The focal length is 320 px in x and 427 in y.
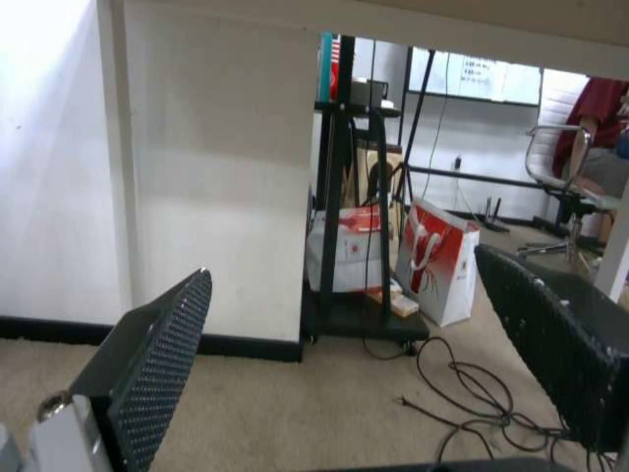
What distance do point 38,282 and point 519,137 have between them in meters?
3.49

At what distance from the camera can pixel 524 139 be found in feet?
9.72

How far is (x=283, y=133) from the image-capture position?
2.658ft

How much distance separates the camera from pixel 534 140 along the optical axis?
1954 mm

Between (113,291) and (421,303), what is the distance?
109.2 centimetres

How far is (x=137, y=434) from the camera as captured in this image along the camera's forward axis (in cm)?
7.3

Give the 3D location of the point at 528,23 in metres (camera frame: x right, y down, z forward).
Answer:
(0.423, -0.325, 0.629)

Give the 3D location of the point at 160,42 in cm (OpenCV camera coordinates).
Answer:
(-36.8, -35.2, 74.6)

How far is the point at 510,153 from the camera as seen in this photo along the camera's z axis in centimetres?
299.5

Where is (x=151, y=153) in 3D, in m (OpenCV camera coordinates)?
(-0.414, -0.166, 0.799)

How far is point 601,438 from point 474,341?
1.25m

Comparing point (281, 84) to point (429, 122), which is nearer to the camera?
point (281, 84)

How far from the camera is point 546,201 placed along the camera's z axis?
3097 millimetres

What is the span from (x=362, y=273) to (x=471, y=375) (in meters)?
0.41

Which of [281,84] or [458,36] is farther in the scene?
[281,84]

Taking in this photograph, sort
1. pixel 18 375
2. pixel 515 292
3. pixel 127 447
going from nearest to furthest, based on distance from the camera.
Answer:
pixel 127 447 → pixel 515 292 → pixel 18 375

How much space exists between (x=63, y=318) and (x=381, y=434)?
891 millimetres

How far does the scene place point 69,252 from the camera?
0.84 m

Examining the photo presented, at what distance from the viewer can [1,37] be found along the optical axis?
724mm

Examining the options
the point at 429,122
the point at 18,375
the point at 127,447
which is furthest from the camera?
the point at 429,122

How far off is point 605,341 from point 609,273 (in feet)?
3.46

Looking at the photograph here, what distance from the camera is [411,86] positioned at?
2.56 meters
